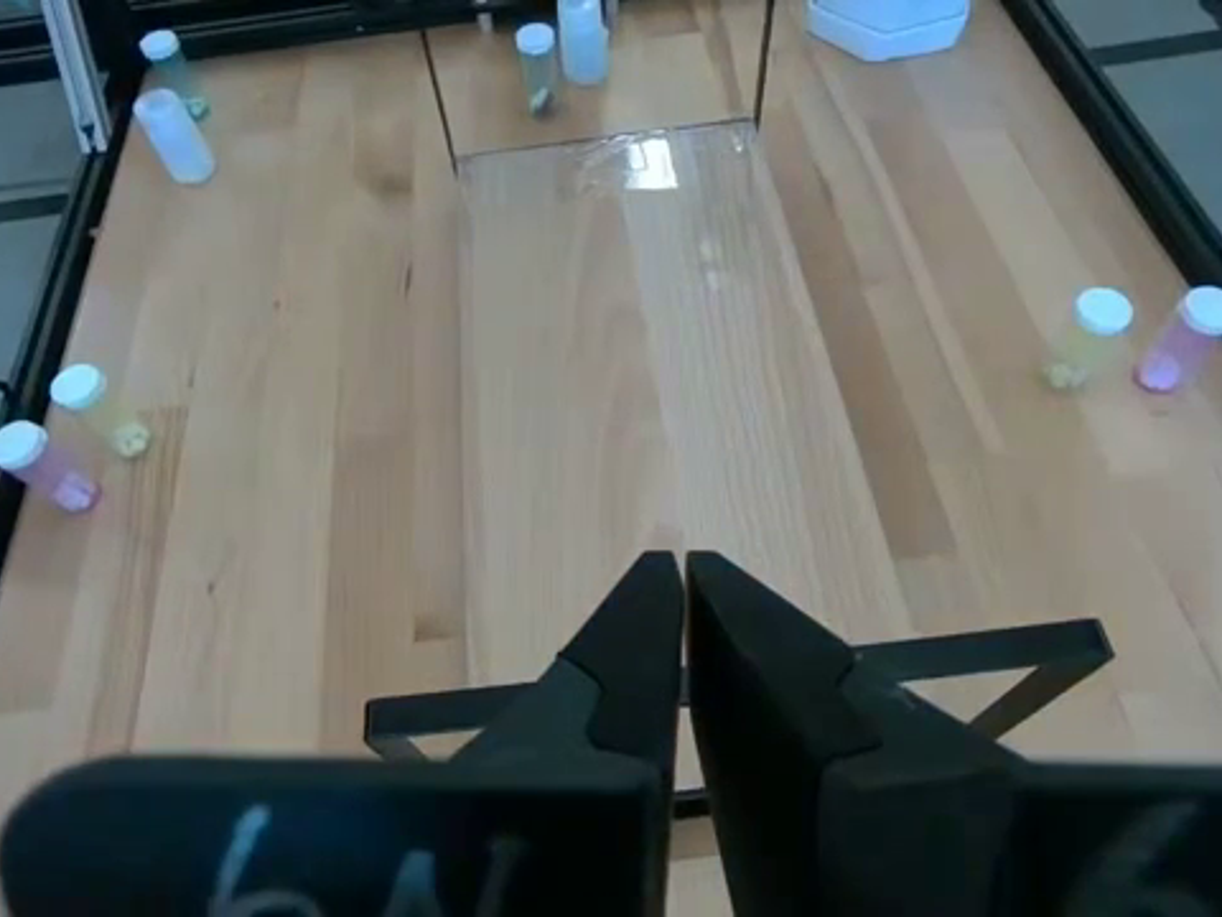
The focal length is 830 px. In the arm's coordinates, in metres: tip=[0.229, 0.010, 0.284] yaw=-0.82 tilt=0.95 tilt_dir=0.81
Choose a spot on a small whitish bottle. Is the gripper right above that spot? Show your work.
Small whitish bottle: at (80, 396)
Going straight down, the gripper lands at: (684, 871)
Offset right in the picture: about -0.313 m
Offset up in the picture: about 0.225 m
Picture right, in the arm's axes = (cos(yaw), sin(yaw)) = (cos(-0.82), sin(-0.82)) = (0.682, -0.731)
Picture up, in the arm's axes = (-sin(yaw), cos(yaw)) = (0.731, 0.682)
Move = offset right * picture right + offset up * picture up = -0.313 * (0.682, -0.731) + 0.225 * (0.731, 0.682) = (-0.049, 0.382) m
Target = tip + move = (0.229, 0.010) + (-0.049, 0.382) = (0.180, 0.392) m
Distance to move = sqrt((-0.049)^2 + 0.382^2) = 0.385 m
Lined up (within 0.02 m)? 0.385 >= 0.02, so no
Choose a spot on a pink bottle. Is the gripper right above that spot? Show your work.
Pink bottle: at (1205, 317)
Going straight down, the gripper lands at: (684, 871)
Offset right in the picture: about 0.280 m
Offset up in the picture: about 0.243 m
Picture right, in the arm's axes = (cos(yaw), sin(yaw)) = (cos(-0.82), sin(-0.82)) = (0.682, -0.731)
Picture up, in the arm's axes = (-sin(yaw), cos(yaw)) = (0.731, 0.682)
Move = offset right * picture right + offset up * picture up = 0.280 * (0.682, -0.731) + 0.243 * (0.731, 0.682) = (0.369, -0.039) m
Target = tip + move = (0.229, 0.010) + (0.369, -0.039) = (0.598, -0.029) m
Distance to move = sqrt(0.369^2 + (-0.039)^2) = 0.371 m
Lined up (within 0.02 m)? 0.371 >= 0.02, so no
